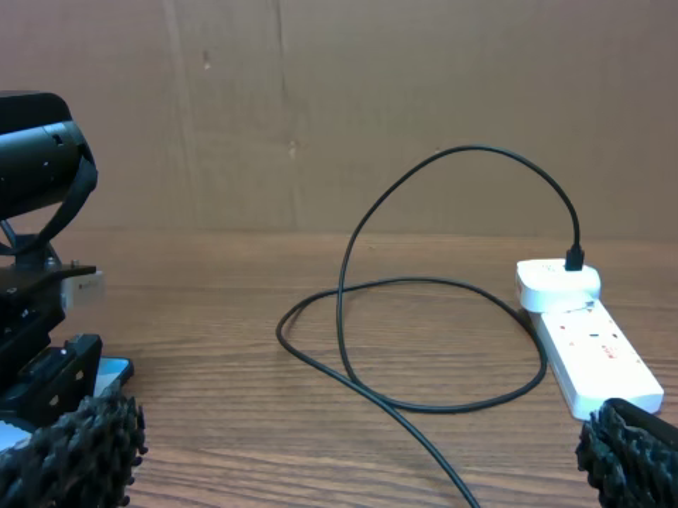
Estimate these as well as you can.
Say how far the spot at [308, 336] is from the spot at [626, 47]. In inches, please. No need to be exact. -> 18 in.
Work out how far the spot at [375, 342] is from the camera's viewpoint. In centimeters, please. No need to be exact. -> 41 cm.
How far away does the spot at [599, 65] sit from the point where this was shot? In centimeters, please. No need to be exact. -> 50 cm.
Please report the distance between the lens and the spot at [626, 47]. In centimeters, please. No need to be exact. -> 48 cm.
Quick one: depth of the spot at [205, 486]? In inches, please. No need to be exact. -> 12 in.
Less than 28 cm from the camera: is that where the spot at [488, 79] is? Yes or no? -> No.
